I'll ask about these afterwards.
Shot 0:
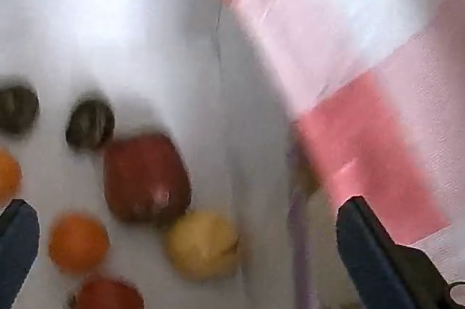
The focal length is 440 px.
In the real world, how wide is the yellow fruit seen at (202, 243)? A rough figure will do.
5 centimeters
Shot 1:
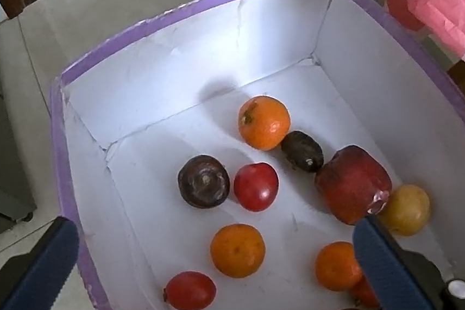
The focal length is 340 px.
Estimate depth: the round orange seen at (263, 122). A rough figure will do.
27 centimeters
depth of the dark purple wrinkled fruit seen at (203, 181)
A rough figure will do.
25 centimeters
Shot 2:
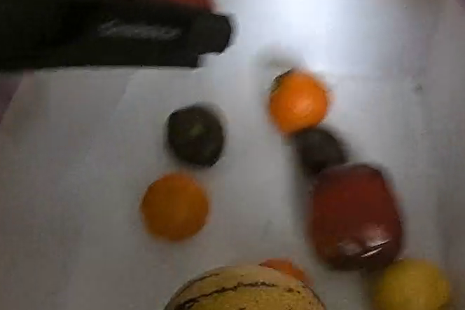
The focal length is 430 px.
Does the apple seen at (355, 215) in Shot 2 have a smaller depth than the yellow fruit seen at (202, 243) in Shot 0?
Yep
